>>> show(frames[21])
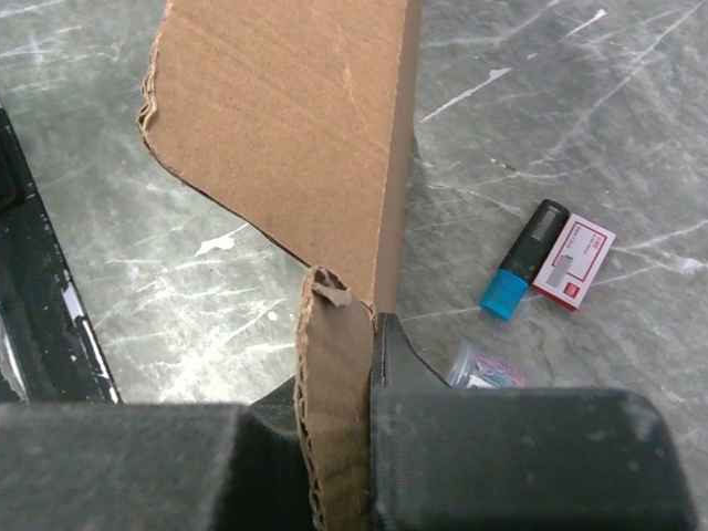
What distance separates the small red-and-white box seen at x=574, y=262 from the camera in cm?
35.3 centimeters

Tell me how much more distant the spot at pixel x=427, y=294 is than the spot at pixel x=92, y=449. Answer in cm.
34.6 centimeters

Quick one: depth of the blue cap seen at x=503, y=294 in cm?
35.5 centimeters

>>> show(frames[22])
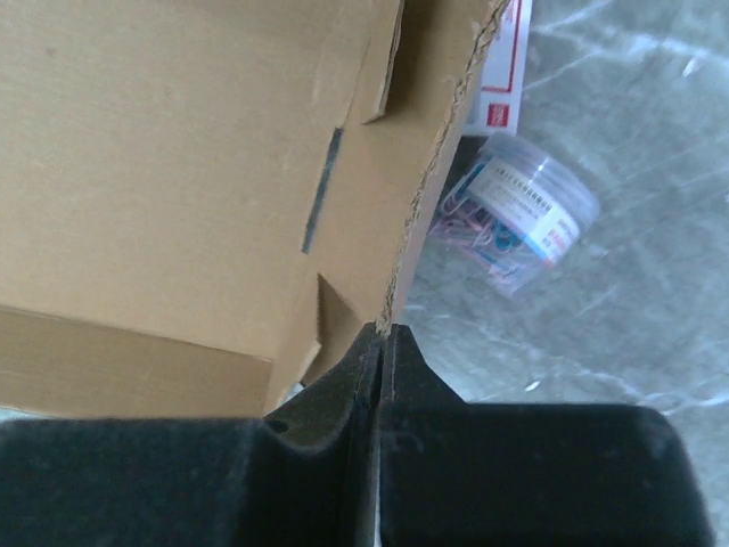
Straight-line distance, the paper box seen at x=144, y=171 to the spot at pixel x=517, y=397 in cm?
22.3 centimeters

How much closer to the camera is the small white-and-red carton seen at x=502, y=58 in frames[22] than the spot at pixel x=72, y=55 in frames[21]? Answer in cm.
30.6 centimeters

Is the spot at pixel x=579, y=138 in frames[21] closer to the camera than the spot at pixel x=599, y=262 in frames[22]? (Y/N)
N

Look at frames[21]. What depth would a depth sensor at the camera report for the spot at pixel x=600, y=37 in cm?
42.8 centimeters

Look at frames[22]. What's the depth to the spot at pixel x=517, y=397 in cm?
27.8 centimeters

